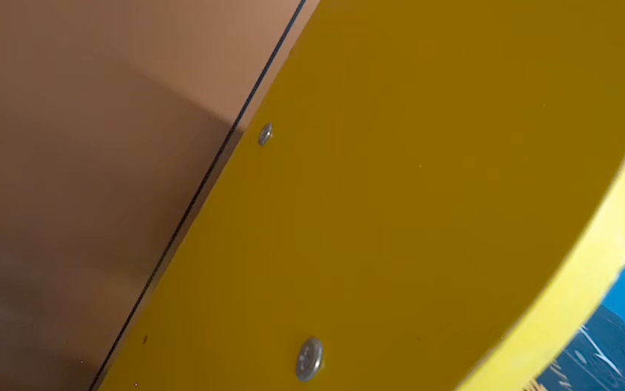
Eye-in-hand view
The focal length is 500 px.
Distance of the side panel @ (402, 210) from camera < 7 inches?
yes
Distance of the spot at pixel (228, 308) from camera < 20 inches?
yes
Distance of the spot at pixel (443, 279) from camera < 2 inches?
no
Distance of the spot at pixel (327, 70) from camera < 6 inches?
no
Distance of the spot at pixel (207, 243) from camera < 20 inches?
yes
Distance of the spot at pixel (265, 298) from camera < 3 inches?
no
